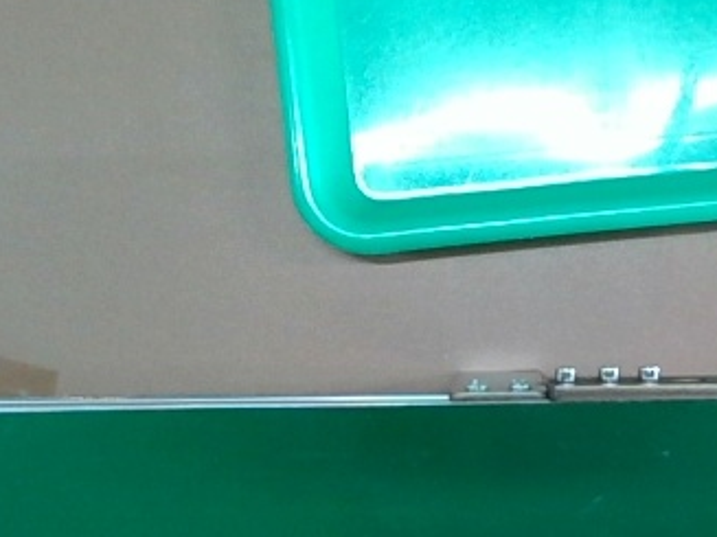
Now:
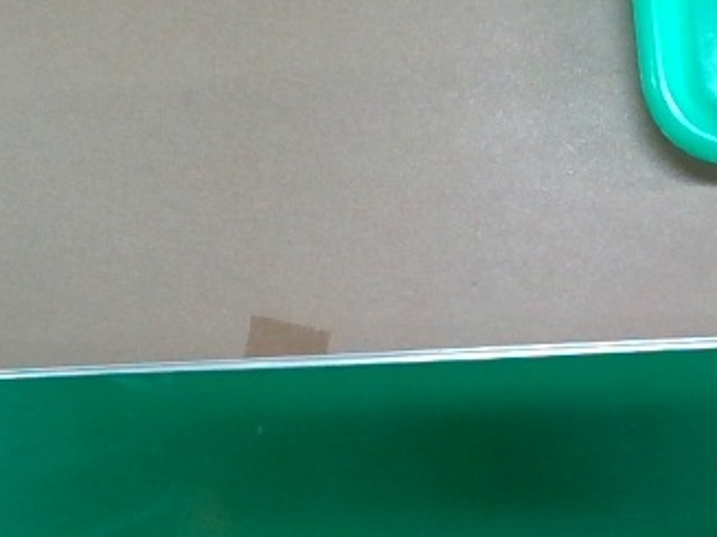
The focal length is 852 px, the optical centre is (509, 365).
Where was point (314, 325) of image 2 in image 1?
[45, 365]
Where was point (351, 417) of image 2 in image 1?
[18, 454]
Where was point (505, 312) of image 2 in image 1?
[199, 360]
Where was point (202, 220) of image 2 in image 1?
out of view
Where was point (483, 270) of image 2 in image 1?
[181, 326]
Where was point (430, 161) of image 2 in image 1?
[138, 234]
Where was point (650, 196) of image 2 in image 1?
[315, 270]
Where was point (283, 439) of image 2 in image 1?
out of view
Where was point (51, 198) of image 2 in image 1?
out of view
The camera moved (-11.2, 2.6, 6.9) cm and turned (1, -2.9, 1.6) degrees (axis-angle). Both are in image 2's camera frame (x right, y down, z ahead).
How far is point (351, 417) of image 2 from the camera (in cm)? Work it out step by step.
Same point in image 1: (18, 454)
Lens distortion: small
Corrected for the turn = (18, 454) rotated by (-1, 2.9, -1.6) degrees = (76, 479)
Parallax in x = 76 - 351 = -275 px
Pixels from centre = 76 - 509 = -433 px
Depth = (focal length × move right - pixels from centre × move ahead) / parallax = (852 × (-11.2) - (-433) × 6.9) / (-275) = (-9542.4 - (-2987.7)) / (-275) = -6554.7 / (-275) = 23.8 cm
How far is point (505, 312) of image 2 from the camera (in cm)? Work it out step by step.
Same point in image 1: (199, 360)
Lens distortion: small
Corrected for the turn = (199, 360) rotated by (-1, 2.9, -1.6) degrees = (247, 383)
Parallax in x = 247 - 505 = -258 px
Pixels from centre = 247 - 509 = -262 px
Depth = (focal length × move right - pixels from centre × move ahead) / parallax = (852 × (-11.2) - (-262) × 6.9) / (-258) = (-9542.4 - (-1807.8)) / (-258) = -7734.6 / (-258) = 30.0 cm
